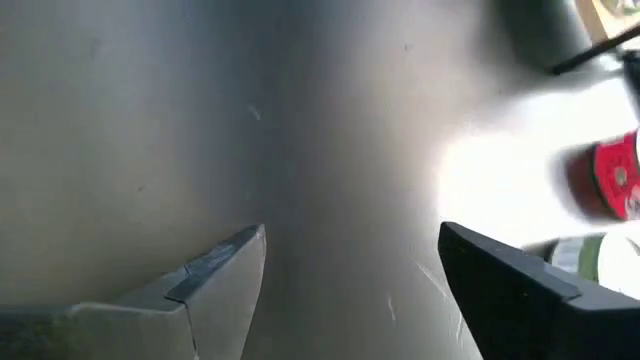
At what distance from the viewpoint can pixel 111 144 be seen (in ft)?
0.411

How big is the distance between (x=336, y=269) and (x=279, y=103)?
8.6cm

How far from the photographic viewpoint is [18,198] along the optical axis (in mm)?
109

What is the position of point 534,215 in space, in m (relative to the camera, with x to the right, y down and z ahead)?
(0.152, 0.025, 0.233)

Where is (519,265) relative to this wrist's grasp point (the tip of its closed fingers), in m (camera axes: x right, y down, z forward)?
(0.033, 0.000, -0.037)

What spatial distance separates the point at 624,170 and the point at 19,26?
1.324ft

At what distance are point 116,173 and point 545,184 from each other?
0.923 ft

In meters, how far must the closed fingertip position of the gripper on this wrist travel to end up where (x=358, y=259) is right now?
0.055

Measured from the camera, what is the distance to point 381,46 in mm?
207

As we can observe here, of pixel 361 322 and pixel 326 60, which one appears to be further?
pixel 326 60

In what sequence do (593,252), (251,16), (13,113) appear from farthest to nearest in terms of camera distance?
(593,252)
(251,16)
(13,113)

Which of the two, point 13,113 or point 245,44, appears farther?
point 245,44

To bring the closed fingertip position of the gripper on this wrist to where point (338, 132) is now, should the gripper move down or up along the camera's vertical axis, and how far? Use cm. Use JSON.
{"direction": "up", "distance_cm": 4.5}

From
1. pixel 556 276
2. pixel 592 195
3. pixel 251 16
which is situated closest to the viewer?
pixel 556 276

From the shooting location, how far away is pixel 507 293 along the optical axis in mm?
72

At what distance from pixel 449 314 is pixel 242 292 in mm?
137

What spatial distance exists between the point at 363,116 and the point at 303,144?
0.044 metres

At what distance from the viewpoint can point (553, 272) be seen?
0.069 m

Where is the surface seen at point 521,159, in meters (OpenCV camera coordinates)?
(0.149, -0.017, 0.244)

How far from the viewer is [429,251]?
18.2 centimetres

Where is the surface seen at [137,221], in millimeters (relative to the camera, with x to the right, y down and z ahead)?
(-72, 15, 122)

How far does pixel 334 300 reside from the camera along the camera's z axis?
14.9 centimetres

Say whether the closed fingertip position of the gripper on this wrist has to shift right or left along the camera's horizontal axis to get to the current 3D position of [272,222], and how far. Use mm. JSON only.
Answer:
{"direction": "left", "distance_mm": 34}

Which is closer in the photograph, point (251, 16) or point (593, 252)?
point (251, 16)

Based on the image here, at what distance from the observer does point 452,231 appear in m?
0.096

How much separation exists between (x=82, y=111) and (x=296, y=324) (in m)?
0.121

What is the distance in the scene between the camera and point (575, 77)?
0.321m
